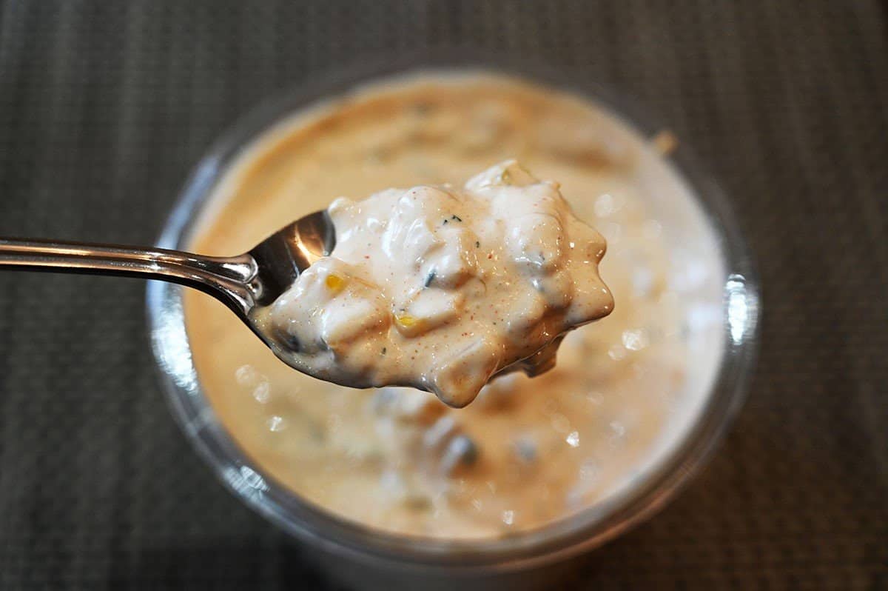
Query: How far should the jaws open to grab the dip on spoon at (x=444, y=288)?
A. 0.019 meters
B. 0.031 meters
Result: B
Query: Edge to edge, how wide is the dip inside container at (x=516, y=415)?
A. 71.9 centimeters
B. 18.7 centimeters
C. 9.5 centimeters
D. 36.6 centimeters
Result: C
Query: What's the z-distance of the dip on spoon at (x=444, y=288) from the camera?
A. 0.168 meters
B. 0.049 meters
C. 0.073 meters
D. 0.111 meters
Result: A
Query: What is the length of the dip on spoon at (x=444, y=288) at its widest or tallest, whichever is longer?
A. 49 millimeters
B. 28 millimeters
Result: A
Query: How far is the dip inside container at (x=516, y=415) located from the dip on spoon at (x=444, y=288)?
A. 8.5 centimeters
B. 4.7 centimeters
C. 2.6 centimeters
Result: B
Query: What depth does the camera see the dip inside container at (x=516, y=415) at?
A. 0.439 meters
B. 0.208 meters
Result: B
